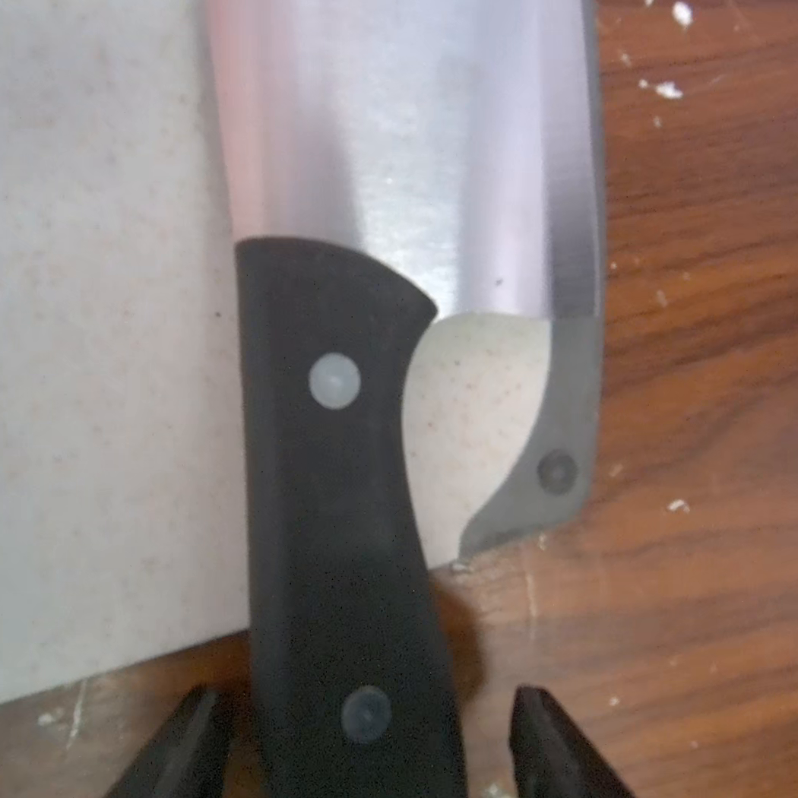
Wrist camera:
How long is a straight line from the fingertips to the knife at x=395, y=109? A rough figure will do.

About 10 cm.

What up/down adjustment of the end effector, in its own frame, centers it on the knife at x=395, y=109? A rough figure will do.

Up: 9 cm.

